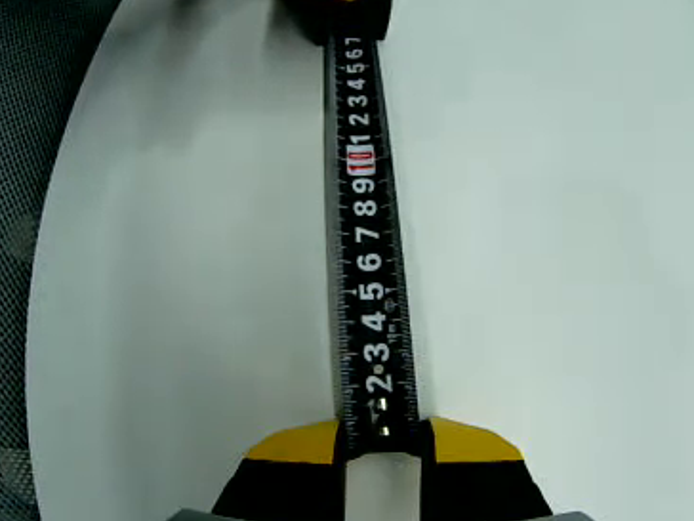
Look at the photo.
<question>Test: the tape measure width greater than 4 centimetres? Answer in JSON.</question>
<answer>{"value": false}</answer>
<question>What depth would a depth sensor at the camera report for the tape measure? Answer in centimeters. Answer in JSON.</question>
<answer>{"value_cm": 11.8}</answer>
